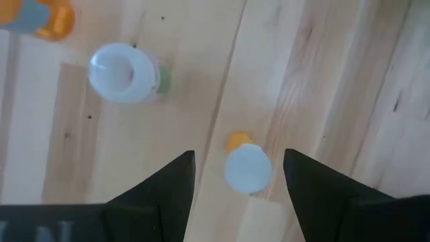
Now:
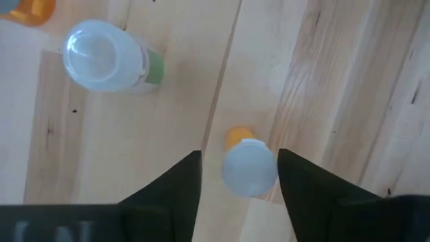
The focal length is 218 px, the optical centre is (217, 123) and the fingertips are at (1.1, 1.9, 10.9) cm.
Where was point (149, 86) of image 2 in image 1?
[159, 95]
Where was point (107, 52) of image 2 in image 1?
[126, 69]
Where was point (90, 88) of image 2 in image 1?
[110, 99]
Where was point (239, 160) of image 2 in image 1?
[238, 162]
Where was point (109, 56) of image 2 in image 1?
[129, 73]
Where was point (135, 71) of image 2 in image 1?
[149, 85]
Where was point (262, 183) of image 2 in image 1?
[259, 182]
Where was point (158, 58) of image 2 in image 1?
[166, 70]
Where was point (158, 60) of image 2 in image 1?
[166, 72]
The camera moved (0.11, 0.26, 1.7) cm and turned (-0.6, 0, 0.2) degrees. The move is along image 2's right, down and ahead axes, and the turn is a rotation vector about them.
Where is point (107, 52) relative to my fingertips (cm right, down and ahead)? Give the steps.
In image 1: (126, 69)
Lens distortion: small
Without the rotation = (126, 69) rotated by (0.6, 0, -0.2) degrees = (126, 67)
Disparity in x = 126 - 107 = 19 px
Pixels from centre = 126 - 217 = -91 px
Depth = (focal length * move right - pixels from centre * move ahead) / disparity = (218 * 0.11 - (-91) * 1.7) / 19 = (23.98 - (-154.7)) / 19 = 178.68 / 19 = 9.4 cm
Right of the camera = (x - centre x) * depth / focal length = (107 - 217) * 9.4 / 218 = -4.7 cm
Down from the camera = (y - centre y) * depth / focal length = (52 - 123) * 9.4 / 218 = -3.1 cm
From the fingertips = (right, down, depth) - fingertips = (-4.7, -3.1, 9.4) - (1.1, 1.9, 10.9) = (-5.8, -5.0, -1.5) cm
Between the fingers? no
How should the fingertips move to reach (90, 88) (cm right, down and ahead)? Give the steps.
In image 1: (110, 99)
Lens distortion: small
Without the rotation = (110, 99) rotated by (0.6, 0, -0.2) degrees = (110, 97)
Disparity in x = 110 - 90 = 20 px
Pixels from centre = 110 - 217 = -107 px
Depth = (focal length * move right - pixels from centre * move ahead) / disparity = (218 * 0.11 - (-107) * 1.7) / 20 = (23.98 - (-181.9)) / 20 = 205.88 / 20 = 10.3 cm
Right of the camera = (x - centre x) * depth / focal length = (90 - 217) * 10.3 / 218 = -6.0 cm
Down from the camera = (y - centre y) * depth / focal length = (88 - 123) * 10.3 / 218 = -1.7 cm
From the fingertips = (right, down, depth) - fingertips = (-6.0, -1.7, 10.3) - (1.1, 1.9, 10.9) = (-7.1, -3.6, -0.6) cm
Between the fingers? no
